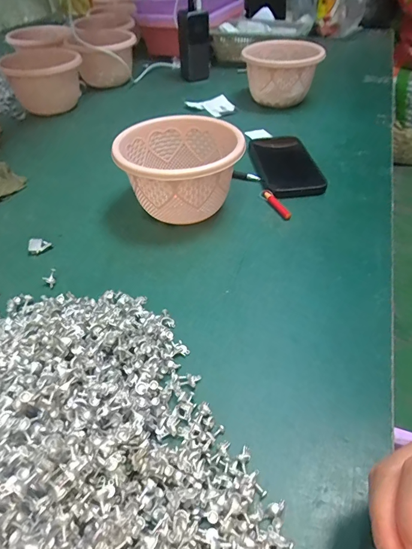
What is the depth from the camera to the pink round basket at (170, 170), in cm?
45.0
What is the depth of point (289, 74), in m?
0.659
